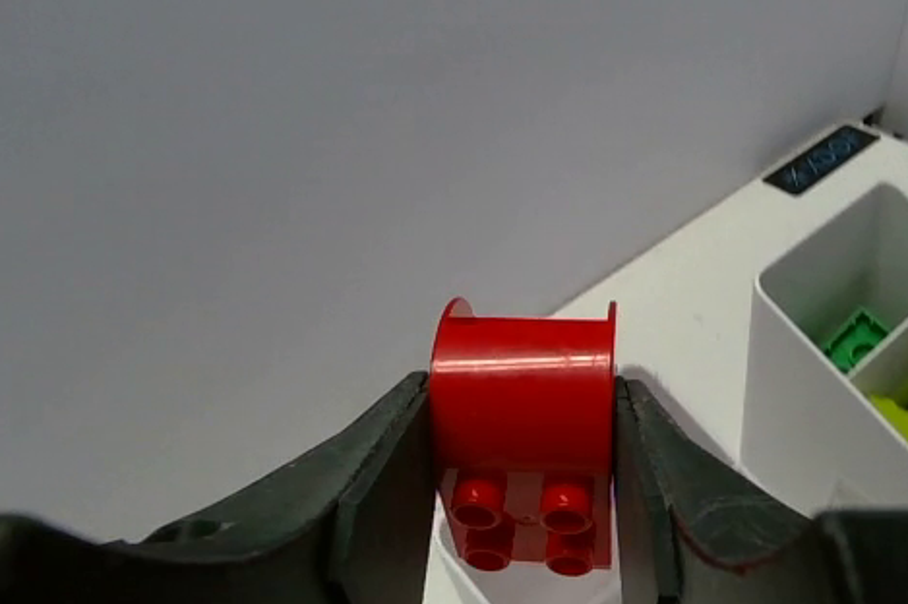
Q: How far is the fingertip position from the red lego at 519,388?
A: 2.0 cm
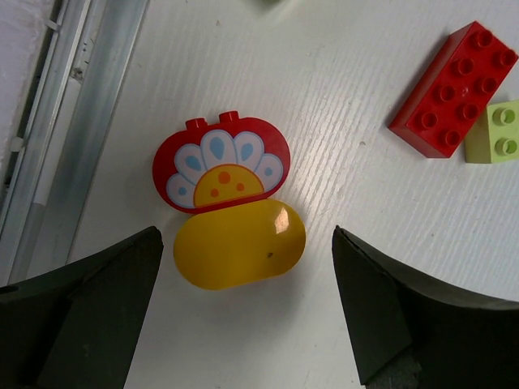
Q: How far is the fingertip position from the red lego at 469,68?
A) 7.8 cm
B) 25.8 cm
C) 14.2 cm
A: C
